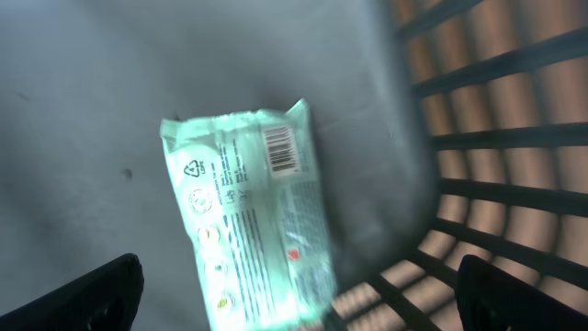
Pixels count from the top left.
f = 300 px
Relative to my fingers, the teal packet at (242, 160) is on my left.
From the hand camera's perspective, the teal packet at (242, 160) is offset from the gripper centerline by 3mm up.
In the gripper's forward direction, the gap from the tips to the teal packet at (242, 160) measures 78mm.
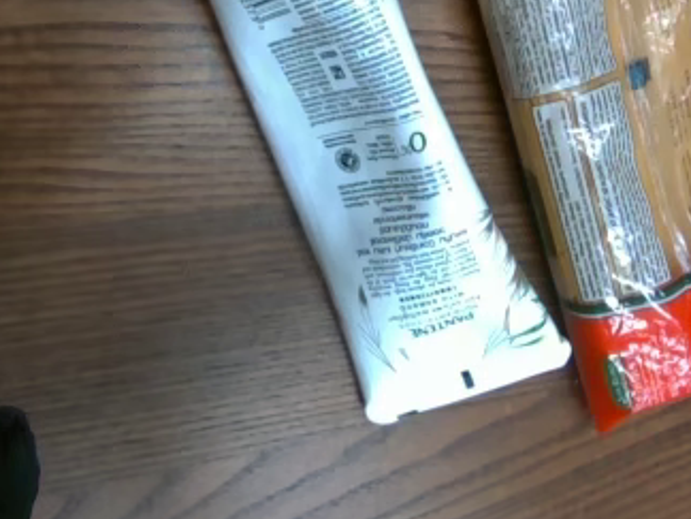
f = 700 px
Relative to my fingers, the tube at (444, 321) is on my right.
In the gripper's forward direction, the gap from the tips to the tube at (444, 321) measures 113mm.
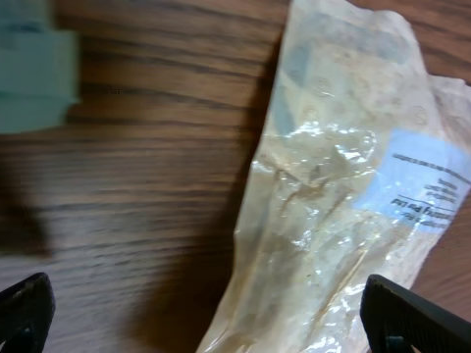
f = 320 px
Relative to my fingers, the packet at (373, 151) is on my right.
In the gripper's forward direction, the gap from the tips to the packet at (373, 151) measures 39mm.
